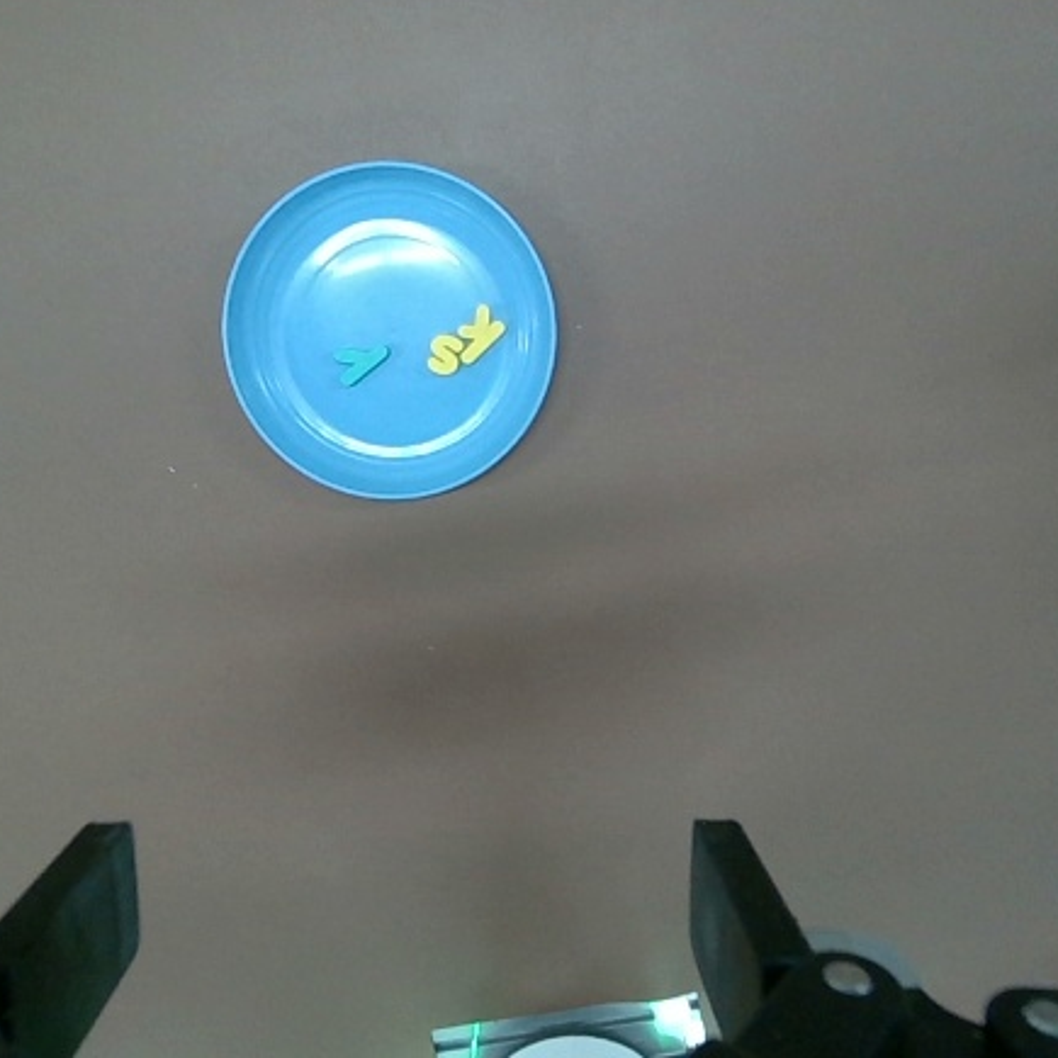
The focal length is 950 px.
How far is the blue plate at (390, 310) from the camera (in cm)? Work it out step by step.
Physical size: about 19.6 cm
Opposite edges: (389, 164), (389, 497)
Size in the image = 497 - 164 = 333 px
Depth = focal length * physical size / size in the image = 950 * 19.6 / 333 = 55.9 cm
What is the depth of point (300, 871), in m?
0.649
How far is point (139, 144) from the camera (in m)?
0.557
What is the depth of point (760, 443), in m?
0.588
